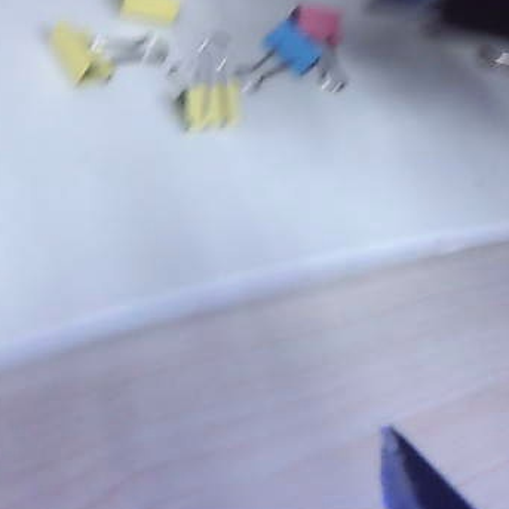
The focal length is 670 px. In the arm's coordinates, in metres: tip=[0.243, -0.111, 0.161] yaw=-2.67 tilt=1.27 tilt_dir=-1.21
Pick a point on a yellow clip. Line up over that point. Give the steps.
Yellow clip: at (82, 64)
Where the gripper would land: below the image
Gap right in the image ≈ -0.020 m
Gap up in the image ≈ 0.176 m
Image right, in the arm's axes = (cos(yaw), sin(yaw)) = (cos(-2.67), sin(-2.67)) = (-0.891, -0.454)
Image up, in the arm's axes = (-sin(yaw), cos(yaw)) = (0.454, -0.891)
Move = gap right × image right + gap up × image up = -0.020 × (-0.891, -0.454) + 0.176 × (0.454, -0.891) = (0.098, -0.148) m
Goal = tip + move = (0.243, -0.111) + (0.098, -0.148) = (0.341, -0.259) m
Length of the move = √(0.098² + (-0.148)²) = 0.178 m
Lined up before moving (within 0.02 m)? 0.178 ≥ 0.02, so no
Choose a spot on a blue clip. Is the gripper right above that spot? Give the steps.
Blue clip: at (287, 42)
Where the gripper would land: below the image
Gap right in the image ≈ 0.070 m
Gap up in the image ≈ 0.234 m
Image right, in the arm's axes = (cos(yaw), sin(yaw)) = (cos(-2.67), sin(-2.67)) = (-0.891, -0.454)
Image up, in the arm's axes = (-sin(yaw), cos(yaw)) = (0.454, -0.891)
Move = gap right × image right + gap up × image up = 0.070 × (-0.891, -0.454) + 0.234 × (0.454, -0.891) = (0.044, -0.240) m
Goal = tip + move = (0.243, -0.111) + (0.044, -0.240) = (0.287, -0.351) m
Length of the move = √(0.044² + (-0.240)²) = 0.244 m
Lined up (within 0.02 m)? 0.244 ≥ 0.02, so no
